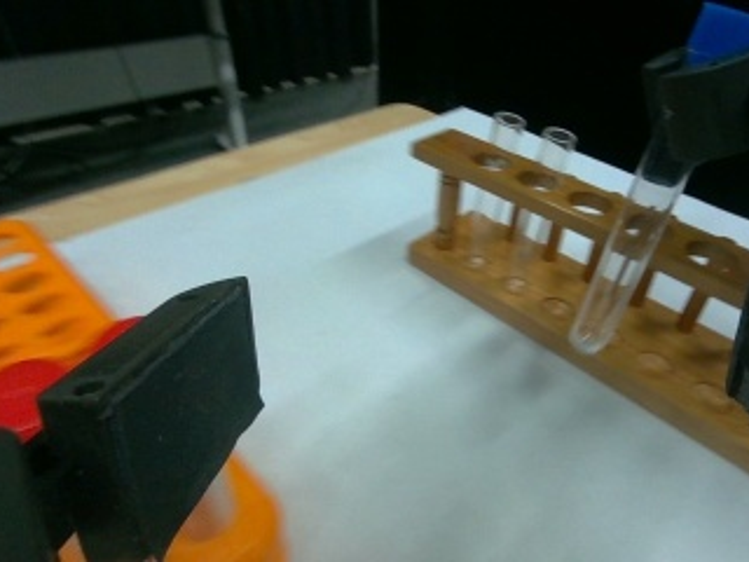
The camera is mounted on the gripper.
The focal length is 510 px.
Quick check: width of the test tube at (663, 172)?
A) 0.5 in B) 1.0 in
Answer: A) 0.5 in
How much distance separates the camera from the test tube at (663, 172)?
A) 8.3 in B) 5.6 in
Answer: B) 5.6 in
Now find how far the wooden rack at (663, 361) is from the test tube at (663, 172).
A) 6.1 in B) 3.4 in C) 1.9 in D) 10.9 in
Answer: A) 6.1 in
